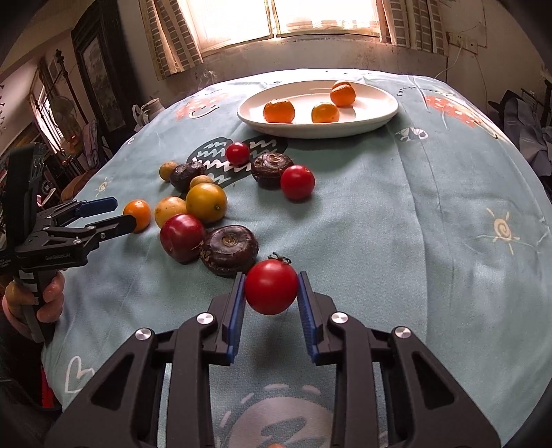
closer to camera (the surface at (424,145) vs the surface at (247,91)): the surface at (424,145)
the surface at (424,145) to the surface at (228,393) straight line: 30.5 centimetres
proximity winner the surface at (351,338) vs the surface at (228,393): the surface at (351,338)
the surface at (247,179) distance from lens: 22.8 centimetres
depth reading for the surface at (421,87): 33.0 centimetres
